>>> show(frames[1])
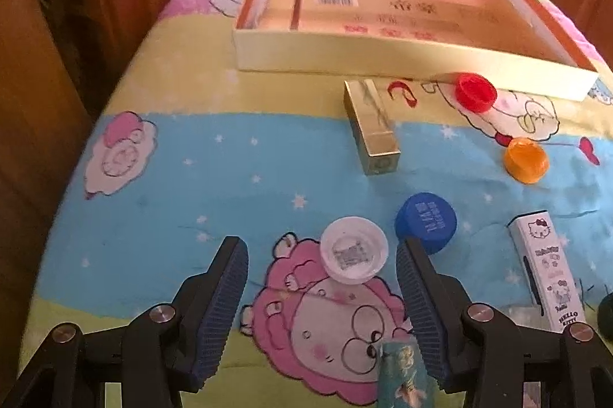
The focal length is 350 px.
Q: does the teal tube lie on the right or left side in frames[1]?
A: right
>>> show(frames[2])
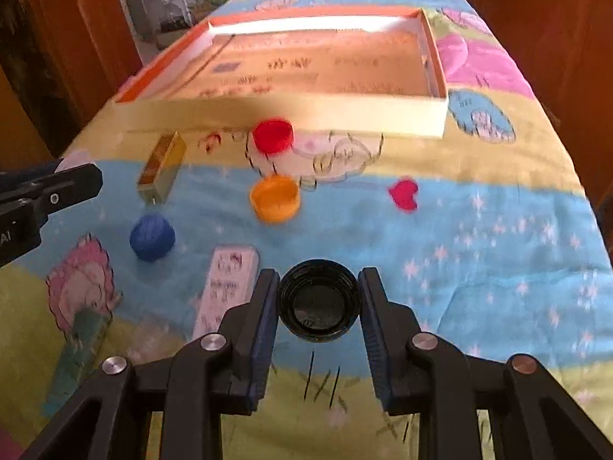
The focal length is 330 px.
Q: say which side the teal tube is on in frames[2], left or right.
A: left
